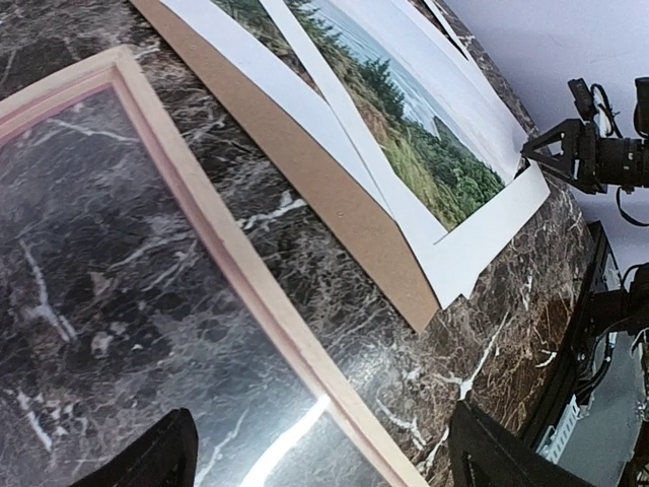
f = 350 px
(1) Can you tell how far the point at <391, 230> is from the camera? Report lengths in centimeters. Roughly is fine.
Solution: I'd estimate 27 centimeters.
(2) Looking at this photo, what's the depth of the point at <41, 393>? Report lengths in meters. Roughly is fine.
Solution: The camera is 0.15 meters from the point at <41, 393>.
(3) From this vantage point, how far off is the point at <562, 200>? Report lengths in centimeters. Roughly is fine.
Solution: About 44 centimeters from the camera.
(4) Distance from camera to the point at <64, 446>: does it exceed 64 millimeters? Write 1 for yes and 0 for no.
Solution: 1
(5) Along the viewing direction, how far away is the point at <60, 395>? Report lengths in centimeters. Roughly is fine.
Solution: 15 centimeters, roughly.
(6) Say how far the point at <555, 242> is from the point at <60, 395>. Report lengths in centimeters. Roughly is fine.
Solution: My estimate is 55 centimeters.
